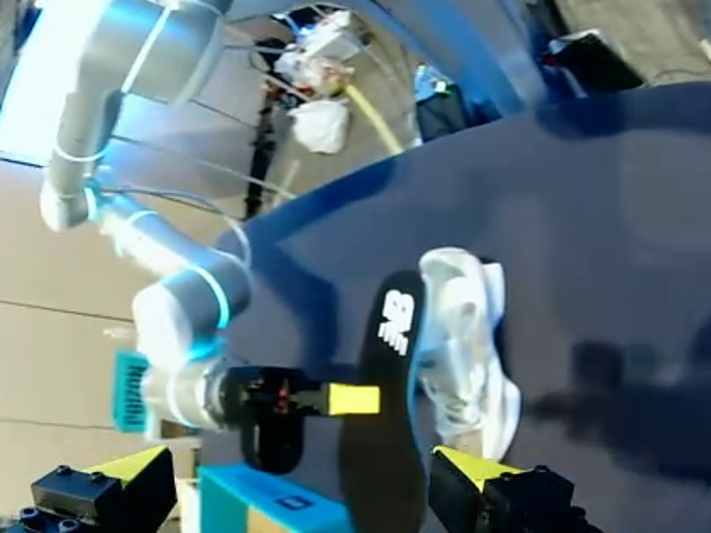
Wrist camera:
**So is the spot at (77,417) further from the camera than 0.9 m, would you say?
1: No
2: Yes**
2

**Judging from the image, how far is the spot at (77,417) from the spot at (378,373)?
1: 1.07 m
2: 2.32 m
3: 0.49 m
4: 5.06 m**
2

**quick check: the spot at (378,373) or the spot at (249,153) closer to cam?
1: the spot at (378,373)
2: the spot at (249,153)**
1

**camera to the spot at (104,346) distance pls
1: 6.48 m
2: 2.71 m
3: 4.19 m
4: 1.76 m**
4

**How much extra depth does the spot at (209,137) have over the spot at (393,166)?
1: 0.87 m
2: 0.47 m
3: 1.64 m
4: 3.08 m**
3

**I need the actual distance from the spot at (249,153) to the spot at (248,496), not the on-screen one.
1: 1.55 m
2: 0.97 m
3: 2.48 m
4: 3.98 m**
3

